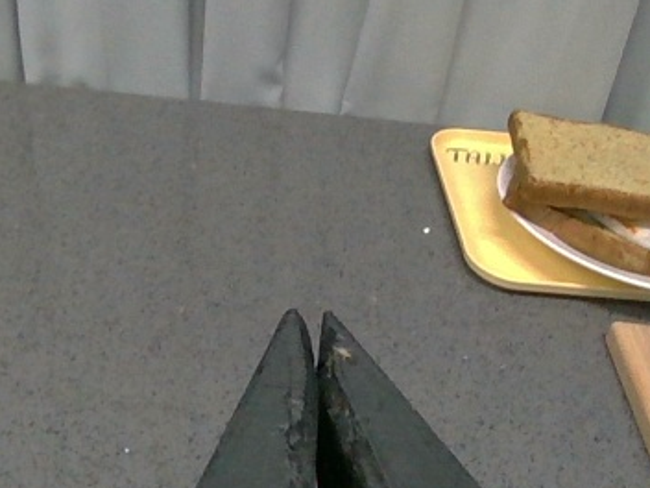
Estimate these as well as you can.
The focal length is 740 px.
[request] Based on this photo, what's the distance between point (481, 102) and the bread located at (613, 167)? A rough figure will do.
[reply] 19 centimeters or so.
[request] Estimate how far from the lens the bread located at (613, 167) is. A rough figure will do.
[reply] Approximately 57 centimeters.
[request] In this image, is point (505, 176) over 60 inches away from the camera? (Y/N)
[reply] N.
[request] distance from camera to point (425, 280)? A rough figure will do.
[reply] Estimated at 55 centimeters.
